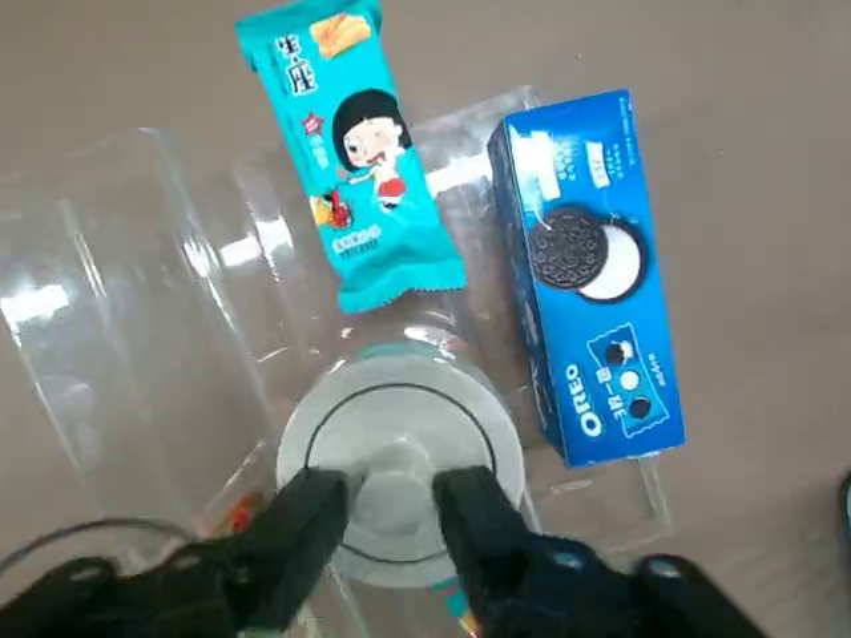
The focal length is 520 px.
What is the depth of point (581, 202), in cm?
24.1
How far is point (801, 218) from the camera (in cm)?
32.8
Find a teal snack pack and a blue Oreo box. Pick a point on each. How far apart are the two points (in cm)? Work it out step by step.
Teal snack pack: at (314, 52), depth ≈ 19.3 cm
Blue Oreo box: at (568, 173), depth ≈ 24.0 cm
Offset across the image ≈ 11.3 cm
Depth offset = 24.0 - 19.3 = 4.7 cm
Total distance = √(offset across the image² + depth offset²) = √(11.3² + 4.7²) = 12.2 cm
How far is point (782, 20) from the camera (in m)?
0.313
